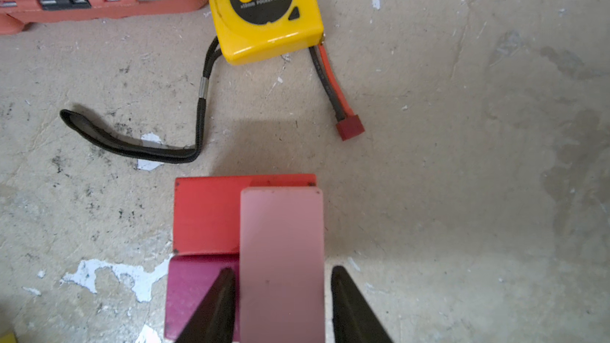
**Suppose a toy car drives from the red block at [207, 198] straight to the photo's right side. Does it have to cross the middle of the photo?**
yes

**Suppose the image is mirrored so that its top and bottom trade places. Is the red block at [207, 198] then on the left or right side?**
left

